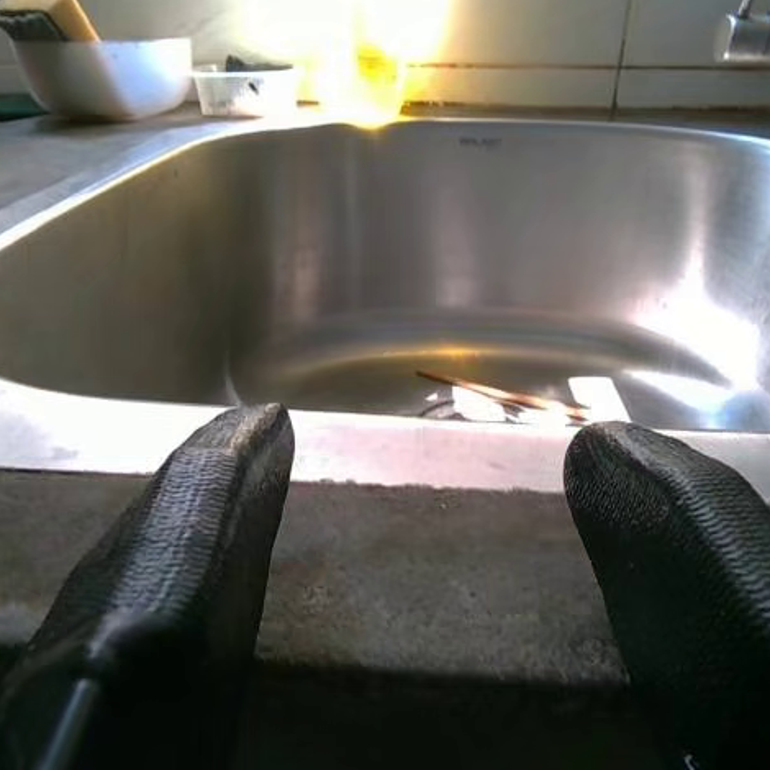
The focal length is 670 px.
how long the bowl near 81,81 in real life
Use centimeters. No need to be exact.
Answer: 12 cm.
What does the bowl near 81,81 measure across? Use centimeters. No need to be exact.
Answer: 5 cm.
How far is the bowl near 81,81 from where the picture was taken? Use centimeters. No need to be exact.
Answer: 47 cm.
